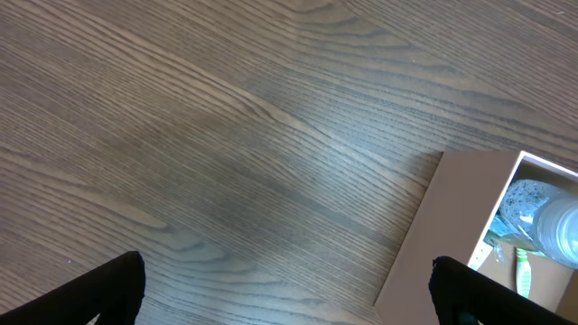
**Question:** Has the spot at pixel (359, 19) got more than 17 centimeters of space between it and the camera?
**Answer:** yep

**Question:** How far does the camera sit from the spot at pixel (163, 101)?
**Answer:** It's 30 centimeters away.

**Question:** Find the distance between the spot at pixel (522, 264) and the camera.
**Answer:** 31 centimeters.

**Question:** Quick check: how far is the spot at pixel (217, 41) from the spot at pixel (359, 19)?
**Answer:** About 15 centimeters, straight-line.

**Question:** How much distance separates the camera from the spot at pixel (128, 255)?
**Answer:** Roughly 9 centimeters.

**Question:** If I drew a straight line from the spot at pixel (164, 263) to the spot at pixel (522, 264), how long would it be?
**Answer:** Roughly 38 centimeters in a straight line.

